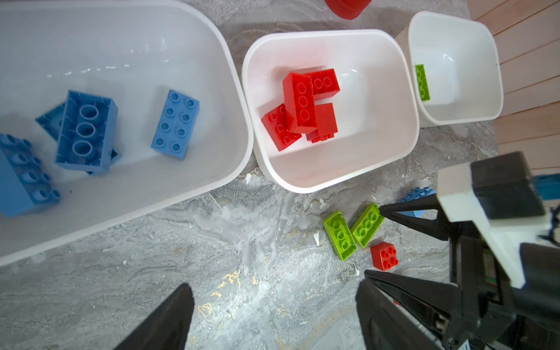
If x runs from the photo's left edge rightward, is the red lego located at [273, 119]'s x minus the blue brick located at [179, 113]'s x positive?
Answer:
yes
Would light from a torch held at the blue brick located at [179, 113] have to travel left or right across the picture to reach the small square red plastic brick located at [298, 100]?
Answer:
right
